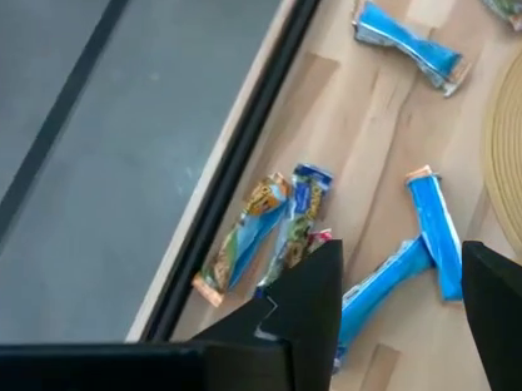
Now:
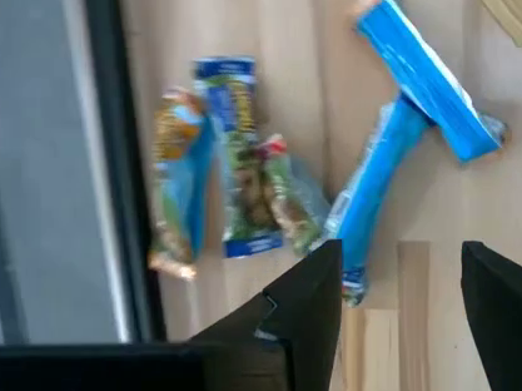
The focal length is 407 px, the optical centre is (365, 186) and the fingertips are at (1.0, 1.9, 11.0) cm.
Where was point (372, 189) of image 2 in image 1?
[376, 291]
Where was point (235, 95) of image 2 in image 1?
[314, 194]
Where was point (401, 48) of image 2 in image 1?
[431, 208]
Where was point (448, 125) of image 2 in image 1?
[444, 269]
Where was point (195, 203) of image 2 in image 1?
[248, 252]
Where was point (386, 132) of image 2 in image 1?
[401, 256]
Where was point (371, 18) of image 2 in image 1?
[418, 182]
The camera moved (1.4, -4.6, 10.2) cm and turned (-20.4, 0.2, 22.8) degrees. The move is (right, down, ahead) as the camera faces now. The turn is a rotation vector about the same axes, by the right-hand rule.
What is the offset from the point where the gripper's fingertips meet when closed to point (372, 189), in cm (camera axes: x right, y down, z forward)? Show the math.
Same point in image 1: (376, 291)
Lens distortion: small
With the camera's turn undone = (376, 291) rotated by (20.4, -0.2, -22.8) degrees = (385, 136)
Disparity in y = 136 - 189 = -53 px
Pixels from centre = 136 - 186 = -50 px
Depth = (focal length * move down - pixels from centre * move ahead) / disparity = (407 * (-4.6) - (-50) * 10.2) / (-53) = (-1872.2 - (-510)) / (-53) = -1362.2 / (-53) = 25.7 cm
Right of the camera = (x - centre x) * depth / focal length = (372 - 365) * 25.7 / 407 = 0.4 cm
Down from the camera = (y - centre y) * depth / focal length = (189 - 186) * 25.7 / 407 = 0.2 cm
Offset = (right, down, depth) - fingertips = (0.4, 0.2, 25.7) - (1.0, 1.9, 11.0) = (-0.6, -1.7, 14.7) cm
Is that point where the fingertips would close? no
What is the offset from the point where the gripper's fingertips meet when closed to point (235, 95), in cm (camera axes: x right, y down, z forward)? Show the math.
Same point in image 1: (314, 194)
Lens distortion: small
With the camera's turn undone = (314, 194) rotated by (20.4, -0.2, -22.8) degrees = (288, 69)
Disparity in x = 288 - 235 = 53 px
Pixels from centre = 288 - 365 = -77 px
Depth = (focal length * move right - pixels from centre * move ahead) / disparity = (407 * 1.4 - (-77) * 10.2) / 53 = (569.8 - (-785.4)) / 53 = 1355.2 / 53 = 25.6 cm
Right of the camera = (x - centre x) * depth / focal length = (235 - 365) * 25.6 / 407 = -8.2 cm
Down from the camera = (y - centre y) * depth / focal length = (95 - 186) * 25.6 / 407 = -5.7 cm
Offset = (right, down, depth) - fingertips = (-8.2, -5.7, 25.6) - (1.0, 1.9, 11.0) = (-9.2, -7.6, 14.6) cm
Is that point where the fingertips would close? no
